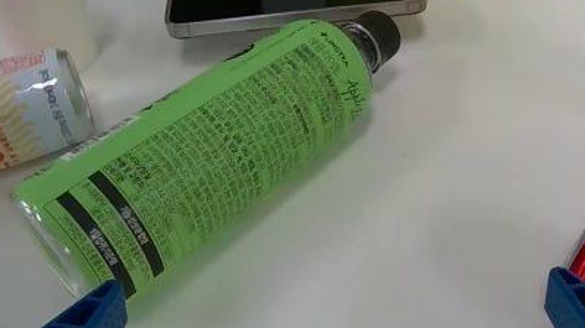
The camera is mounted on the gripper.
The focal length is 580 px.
Prompt: Compared to 100 millimetres, is the green bottle wider? Answer in JSON.
Response: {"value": false}

